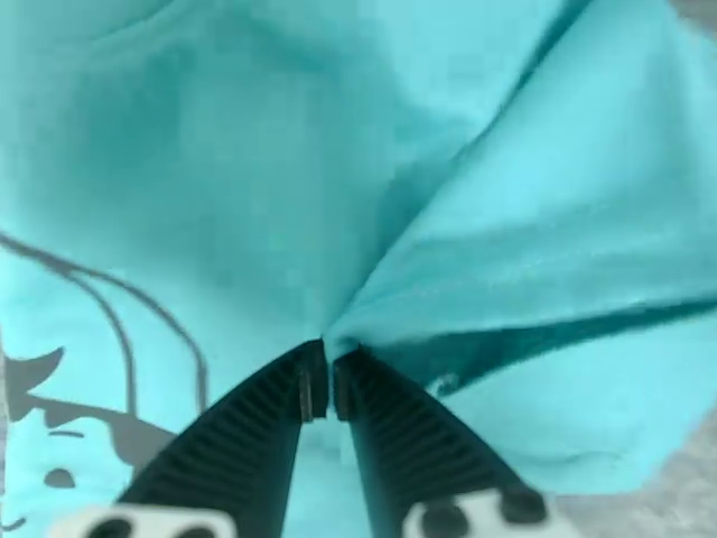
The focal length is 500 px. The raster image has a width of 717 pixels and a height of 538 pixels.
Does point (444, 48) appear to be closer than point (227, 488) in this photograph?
No

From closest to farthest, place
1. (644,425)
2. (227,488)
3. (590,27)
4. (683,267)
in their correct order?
(227,488) → (590,27) → (683,267) → (644,425)

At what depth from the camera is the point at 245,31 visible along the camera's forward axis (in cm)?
10.3

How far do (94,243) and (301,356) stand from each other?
0.187ft

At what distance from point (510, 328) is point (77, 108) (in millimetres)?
113

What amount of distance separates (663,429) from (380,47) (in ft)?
0.437

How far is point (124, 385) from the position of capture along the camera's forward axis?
0.456 feet

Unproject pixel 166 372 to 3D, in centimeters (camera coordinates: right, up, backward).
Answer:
(-5.1, -2.8, -13.7)

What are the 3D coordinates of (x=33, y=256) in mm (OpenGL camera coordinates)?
(-79, 3, -124)

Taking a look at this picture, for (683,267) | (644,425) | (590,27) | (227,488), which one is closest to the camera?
(227,488)

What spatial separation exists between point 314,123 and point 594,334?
0.295 feet

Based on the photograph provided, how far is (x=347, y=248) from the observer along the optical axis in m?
0.124

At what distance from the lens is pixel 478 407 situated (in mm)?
140

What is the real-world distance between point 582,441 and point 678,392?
30mm

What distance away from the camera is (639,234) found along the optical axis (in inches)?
4.83

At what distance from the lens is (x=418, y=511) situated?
0.075m

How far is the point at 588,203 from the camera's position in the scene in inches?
4.69

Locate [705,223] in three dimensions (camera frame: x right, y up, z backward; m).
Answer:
(0.083, 0.011, -0.121)

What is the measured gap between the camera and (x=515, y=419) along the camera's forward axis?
144 millimetres

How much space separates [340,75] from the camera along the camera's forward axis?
10.8 cm

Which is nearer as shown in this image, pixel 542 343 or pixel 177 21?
pixel 177 21

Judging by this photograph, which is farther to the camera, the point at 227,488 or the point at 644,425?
the point at 644,425

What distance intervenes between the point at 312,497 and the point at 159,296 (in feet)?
0.258
